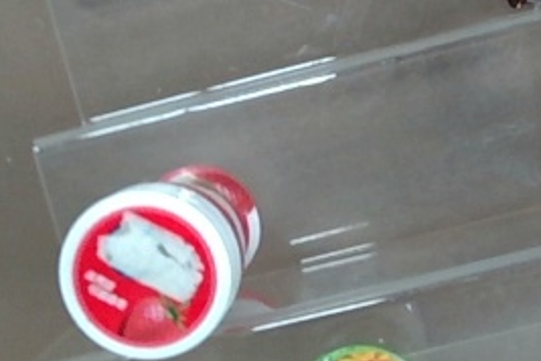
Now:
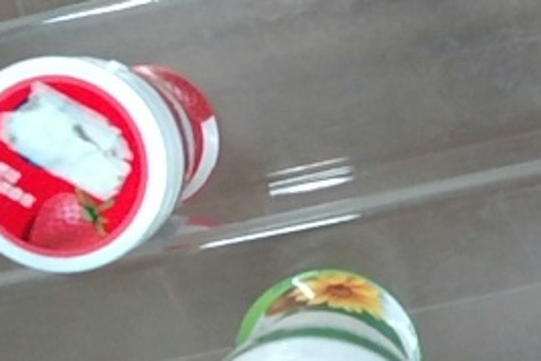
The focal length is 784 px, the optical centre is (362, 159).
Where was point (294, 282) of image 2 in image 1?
[333, 359]
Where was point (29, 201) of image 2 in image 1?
[123, 305]
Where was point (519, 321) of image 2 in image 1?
out of view
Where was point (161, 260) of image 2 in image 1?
[222, 340]
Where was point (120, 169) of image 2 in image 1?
[194, 277]
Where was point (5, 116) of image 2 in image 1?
[102, 239]
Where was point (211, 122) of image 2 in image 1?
[254, 213]
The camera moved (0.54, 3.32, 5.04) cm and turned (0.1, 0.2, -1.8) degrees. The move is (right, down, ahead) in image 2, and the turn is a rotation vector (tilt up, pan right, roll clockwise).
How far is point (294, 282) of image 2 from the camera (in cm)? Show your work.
Match in image 1: (333, 359)
Lens distortion: small
Without the rotation = (333, 359) rotated by (-0.1, -0.2, 1.8) degrees = (324, 359)
Shift in y = 359 - 282 = 77 px
Pixels from centre = 359 - 159 = 200 px
Depth = (focal length * move down - pixels from centre * move ahead) / shift = (784 * 3.32 - 200 * 5.04) / 77 = (2602.88 - 1008) / 77 = 1594.88 / 77 = 20.7 cm
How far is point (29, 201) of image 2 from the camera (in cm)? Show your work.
Match in image 1: (123, 305)
Lens distortion: small
Without the rotation = (123, 305) rotated by (-0.1, -0.2, 1.8) degrees = (115, 299)
Shift in y = 299 - 201 = 98 px
Pixels from centre = 299 - 159 = 140 px
Depth = (focal length * move down - pixels from centre * move ahead) / shift = (784 * 3.32 - 140 * 5.04) / 98 = (2602.88 - 705.6) / 98 = 1897.28 / 98 = 19.4 cm
